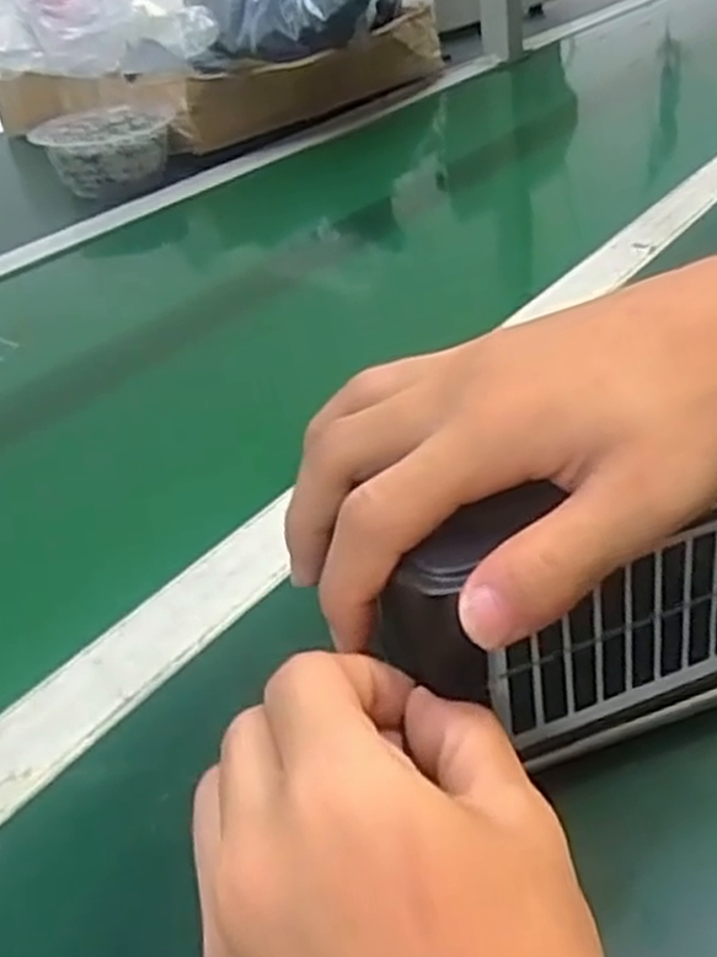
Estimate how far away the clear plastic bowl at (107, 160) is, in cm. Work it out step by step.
Edge pixels: (31, 144), (167, 118)
Real span: about 14.4 cm
Span in the image = sqrt((167 - 31)^2 + (144 - 118)^2) = 138 px
Focal length: about 940 px
Depth = focal length * real span / span in the image = 940 * 14.4 / 138 = 98.1 cm
